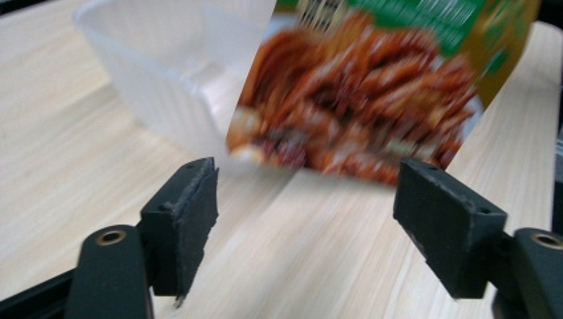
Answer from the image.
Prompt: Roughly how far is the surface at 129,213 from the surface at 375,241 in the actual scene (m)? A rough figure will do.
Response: About 0.17 metres

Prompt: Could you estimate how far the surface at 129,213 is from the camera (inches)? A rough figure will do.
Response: About 8 inches

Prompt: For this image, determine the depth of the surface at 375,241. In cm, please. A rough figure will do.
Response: About 20 centimetres

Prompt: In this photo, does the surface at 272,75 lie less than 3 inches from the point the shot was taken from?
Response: No

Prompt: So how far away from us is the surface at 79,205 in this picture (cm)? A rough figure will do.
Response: About 20 centimetres

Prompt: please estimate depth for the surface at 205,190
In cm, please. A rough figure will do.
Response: About 9 centimetres

